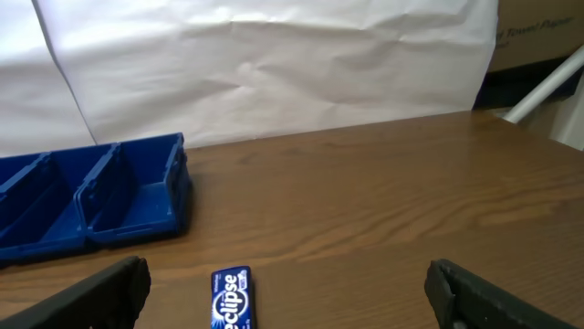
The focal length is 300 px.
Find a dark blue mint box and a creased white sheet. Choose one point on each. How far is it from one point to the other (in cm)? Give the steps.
Dark blue mint box: at (232, 289), depth ≈ 27.5 cm
Creased white sheet: at (224, 71), depth ≈ 53.8 cm
Offset across the image ≈ 29.2 cm
Depth offset = 53.8 - 27.5 = 26.3 cm
Straight-line distance = √(offset across the image² + depth offset²) = √(29.2² + 26.3²) = 39.3 cm
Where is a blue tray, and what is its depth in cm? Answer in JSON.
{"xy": [100, 193], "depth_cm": 36.8}
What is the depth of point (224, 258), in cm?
33.9
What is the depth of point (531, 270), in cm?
29.2
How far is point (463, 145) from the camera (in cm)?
53.4
